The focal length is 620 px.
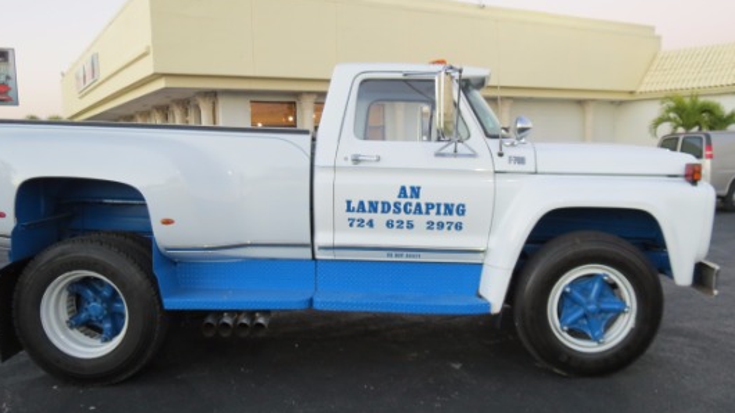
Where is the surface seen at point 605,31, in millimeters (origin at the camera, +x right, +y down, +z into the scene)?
(8852, -6521, 22782)

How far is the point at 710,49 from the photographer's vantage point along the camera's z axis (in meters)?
21.7

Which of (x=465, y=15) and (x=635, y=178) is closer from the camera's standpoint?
(x=635, y=178)

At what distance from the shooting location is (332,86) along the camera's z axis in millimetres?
4487

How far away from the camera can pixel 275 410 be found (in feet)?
12.5

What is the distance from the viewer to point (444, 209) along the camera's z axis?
166 inches

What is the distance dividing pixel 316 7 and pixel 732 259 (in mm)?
12995

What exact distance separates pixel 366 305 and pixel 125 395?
1.68 m

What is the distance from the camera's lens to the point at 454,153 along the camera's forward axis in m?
4.21

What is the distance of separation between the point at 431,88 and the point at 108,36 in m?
21.1

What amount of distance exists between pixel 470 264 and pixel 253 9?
14512 millimetres

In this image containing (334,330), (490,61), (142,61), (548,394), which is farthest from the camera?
(490,61)

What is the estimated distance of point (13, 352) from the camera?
427 centimetres

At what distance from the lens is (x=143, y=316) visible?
4.14 metres

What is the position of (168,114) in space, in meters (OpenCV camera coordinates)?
(-7.98, -3.69, 25.20)

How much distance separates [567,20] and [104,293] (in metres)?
21.9

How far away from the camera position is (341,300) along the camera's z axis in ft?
13.7

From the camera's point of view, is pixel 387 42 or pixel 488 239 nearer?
pixel 488 239

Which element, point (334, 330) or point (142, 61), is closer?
point (334, 330)

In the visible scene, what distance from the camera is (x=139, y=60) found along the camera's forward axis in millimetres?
17850

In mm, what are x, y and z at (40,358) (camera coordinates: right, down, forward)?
(-2191, 1022, 4202)

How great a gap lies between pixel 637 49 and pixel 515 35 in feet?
18.9

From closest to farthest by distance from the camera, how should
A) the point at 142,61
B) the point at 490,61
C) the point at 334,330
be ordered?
the point at 334,330
the point at 142,61
the point at 490,61
